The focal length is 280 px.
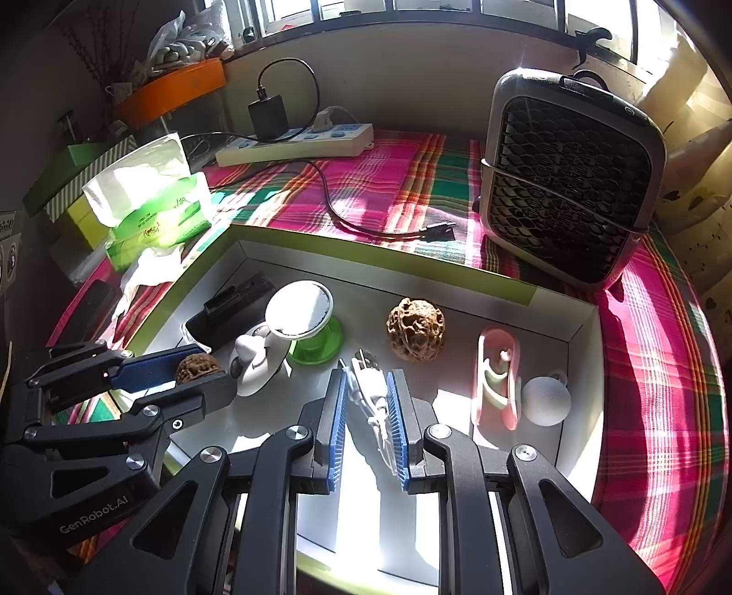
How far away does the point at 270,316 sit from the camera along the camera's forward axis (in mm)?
130

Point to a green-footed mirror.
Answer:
(300, 309)

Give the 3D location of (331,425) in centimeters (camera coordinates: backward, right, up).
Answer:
(-8.3, -1.0, -3.7)

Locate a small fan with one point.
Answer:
(567, 183)

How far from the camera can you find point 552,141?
106 mm

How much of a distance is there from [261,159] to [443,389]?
389mm

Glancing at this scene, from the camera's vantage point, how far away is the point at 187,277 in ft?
0.52

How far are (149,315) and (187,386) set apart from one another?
2.81 inches

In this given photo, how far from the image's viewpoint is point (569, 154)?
103 mm

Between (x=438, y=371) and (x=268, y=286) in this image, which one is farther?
(x=268, y=286)

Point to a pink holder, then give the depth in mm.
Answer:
[497,380], 116 mm

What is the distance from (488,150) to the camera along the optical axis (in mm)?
146

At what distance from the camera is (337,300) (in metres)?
0.17

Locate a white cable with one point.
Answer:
(371, 394)

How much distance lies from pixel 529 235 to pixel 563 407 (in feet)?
0.35

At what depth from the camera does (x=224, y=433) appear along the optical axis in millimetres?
125

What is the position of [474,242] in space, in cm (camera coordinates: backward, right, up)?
(-19.5, 8.3, 4.8)

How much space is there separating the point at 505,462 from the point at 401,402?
4.2cm

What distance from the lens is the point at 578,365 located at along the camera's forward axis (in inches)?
4.32

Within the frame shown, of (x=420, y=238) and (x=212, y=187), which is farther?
(x=212, y=187)

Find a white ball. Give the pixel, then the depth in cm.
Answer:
[546,401], 10.0 cm

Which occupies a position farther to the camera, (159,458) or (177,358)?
(177,358)
